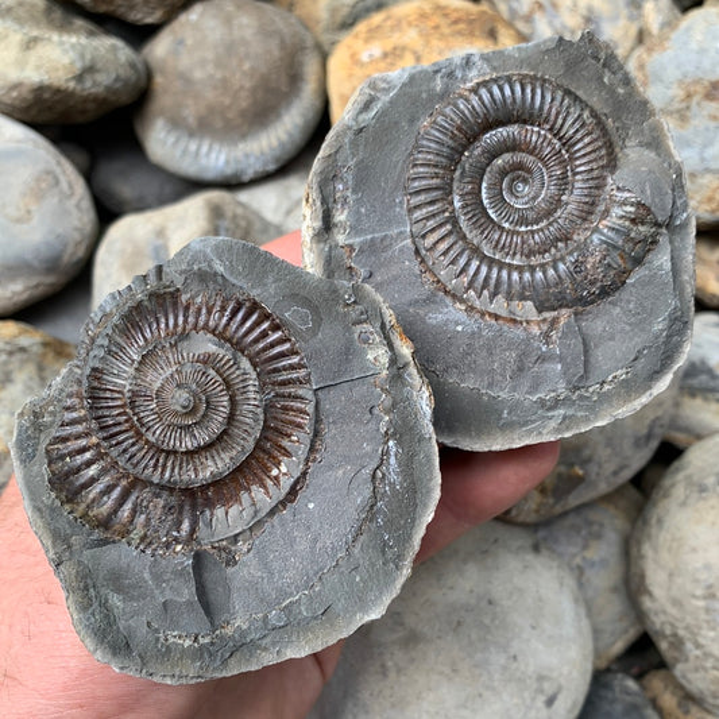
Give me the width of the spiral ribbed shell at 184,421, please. roughly 5.8 cm
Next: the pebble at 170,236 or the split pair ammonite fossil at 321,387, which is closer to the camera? the split pair ammonite fossil
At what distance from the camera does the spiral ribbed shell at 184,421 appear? roughly 23.4 cm
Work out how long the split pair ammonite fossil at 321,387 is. roughly 16.3 cm
